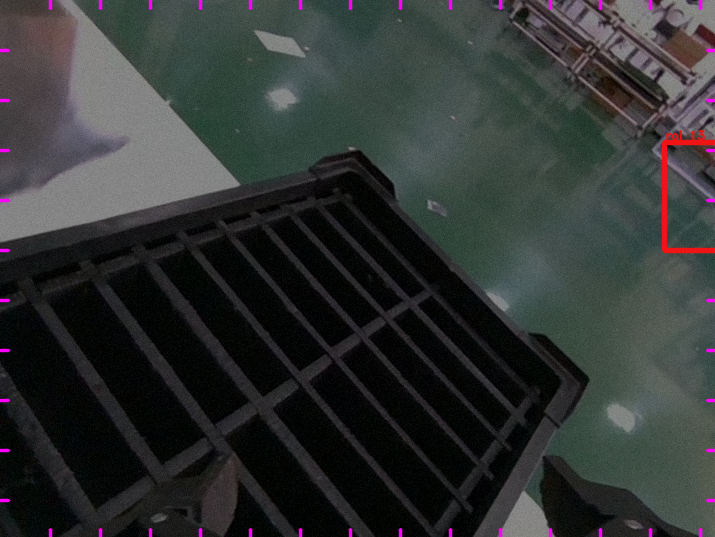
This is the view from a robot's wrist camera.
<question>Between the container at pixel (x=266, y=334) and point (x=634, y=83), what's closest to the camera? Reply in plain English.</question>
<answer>Checking the container at pixel (x=266, y=334) against point (x=634, y=83), the one with less depth is the container at pixel (x=266, y=334).</answer>
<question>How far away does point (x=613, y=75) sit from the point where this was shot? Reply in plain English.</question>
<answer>By my estimate, point (x=613, y=75) is 5.54 metres from the camera.</answer>
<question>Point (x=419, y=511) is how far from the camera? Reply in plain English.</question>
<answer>Relative to the camera, point (x=419, y=511) sits at a depth of 0.37 metres.</answer>
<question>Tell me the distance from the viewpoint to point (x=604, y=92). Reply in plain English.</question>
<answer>From the viewpoint of this photo, point (x=604, y=92) is 5.81 metres away.</answer>
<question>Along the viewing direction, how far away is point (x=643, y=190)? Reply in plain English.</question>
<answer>In this image, the depth of point (x=643, y=190) is roughly 4.44 metres.</answer>
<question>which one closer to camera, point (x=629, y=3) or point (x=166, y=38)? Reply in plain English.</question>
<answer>Of point (x=166, y=38) and point (x=629, y=3), the one nearer the lens is point (x=166, y=38).</answer>
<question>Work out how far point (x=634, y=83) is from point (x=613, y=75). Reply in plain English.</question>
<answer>Measured point to point, point (x=634, y=83) and point (x=613, y=75) are 0.24 metres apart.</answer>
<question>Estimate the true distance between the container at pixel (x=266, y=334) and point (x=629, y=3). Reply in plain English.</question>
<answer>Taking depth into account, the container at pixel (x=266, y=334) and point (x=629, y=3) are 6.66 metres apart.</answer>
